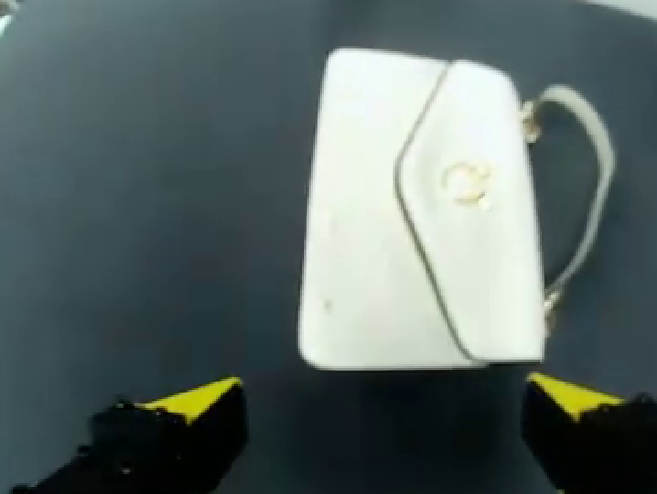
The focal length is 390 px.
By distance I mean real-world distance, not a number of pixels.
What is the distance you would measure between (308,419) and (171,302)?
127mm

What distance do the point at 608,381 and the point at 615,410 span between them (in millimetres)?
199

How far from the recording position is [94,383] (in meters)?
0.256

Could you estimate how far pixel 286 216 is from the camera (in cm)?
27.6

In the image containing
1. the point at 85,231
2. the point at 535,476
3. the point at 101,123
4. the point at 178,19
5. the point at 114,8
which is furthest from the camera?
the point at 114,8

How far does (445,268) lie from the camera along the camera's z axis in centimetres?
19.1

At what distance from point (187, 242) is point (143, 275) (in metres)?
0.045

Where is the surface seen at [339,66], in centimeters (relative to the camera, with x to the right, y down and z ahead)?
(0.5, -11.9, 23.8)

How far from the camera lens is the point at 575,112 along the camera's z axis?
0.275 m

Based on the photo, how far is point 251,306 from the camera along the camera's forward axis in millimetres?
259

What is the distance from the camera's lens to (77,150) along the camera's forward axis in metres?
0.328

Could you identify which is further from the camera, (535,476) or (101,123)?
(101,123)

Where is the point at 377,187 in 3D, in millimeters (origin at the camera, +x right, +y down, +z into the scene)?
(27, -33, 211)

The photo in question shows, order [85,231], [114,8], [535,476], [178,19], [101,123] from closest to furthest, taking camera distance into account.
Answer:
[535,476] < [85,231] < [101,123] < [178,19] < [114,8]

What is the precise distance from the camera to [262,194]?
0.283 m

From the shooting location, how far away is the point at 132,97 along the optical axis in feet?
1.105

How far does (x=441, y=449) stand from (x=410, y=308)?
0.106m

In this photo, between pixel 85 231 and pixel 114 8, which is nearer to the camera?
pixel 85 231

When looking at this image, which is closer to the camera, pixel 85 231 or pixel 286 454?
pixel 286 454

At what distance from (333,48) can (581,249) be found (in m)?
0.270

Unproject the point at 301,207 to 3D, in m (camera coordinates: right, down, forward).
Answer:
(-0.020, -0.028, 0.276)

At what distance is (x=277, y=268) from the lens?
0.869 feet

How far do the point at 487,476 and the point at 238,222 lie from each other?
24.6 centimetres
